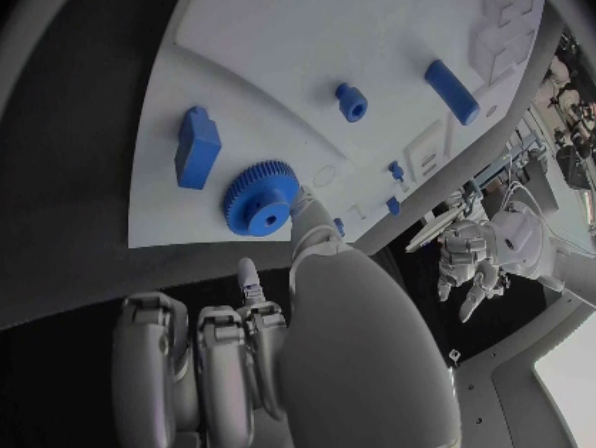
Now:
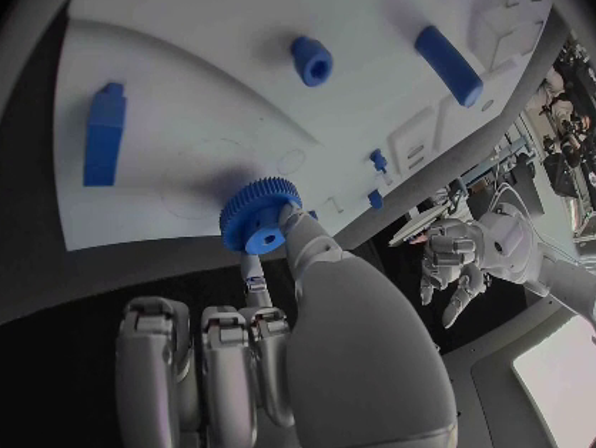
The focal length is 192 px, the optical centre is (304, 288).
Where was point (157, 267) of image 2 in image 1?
[201, 269]
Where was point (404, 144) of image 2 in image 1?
[418, 154]
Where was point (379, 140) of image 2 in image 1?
[397, 153]
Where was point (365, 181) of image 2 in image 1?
[384, 190]
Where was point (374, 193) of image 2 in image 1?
[392, 200]
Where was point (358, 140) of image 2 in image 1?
[379, 154]
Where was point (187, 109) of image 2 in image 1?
[252, 133]
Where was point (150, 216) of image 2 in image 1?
[206, 220]
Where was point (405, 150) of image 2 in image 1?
[419, 159]
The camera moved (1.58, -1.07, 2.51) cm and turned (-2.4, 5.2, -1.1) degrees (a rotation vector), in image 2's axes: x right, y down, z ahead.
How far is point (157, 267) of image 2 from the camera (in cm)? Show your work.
Same point in image 1: (201, 269)
Lens distortion: too large to triangulate
Estimated depth ≈ 16.3 cm
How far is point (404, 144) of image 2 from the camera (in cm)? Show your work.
Same point in image 1: (418, 154)
Lens distortion: too large to triangulate
Estimated depth ≈ 16.6 cm
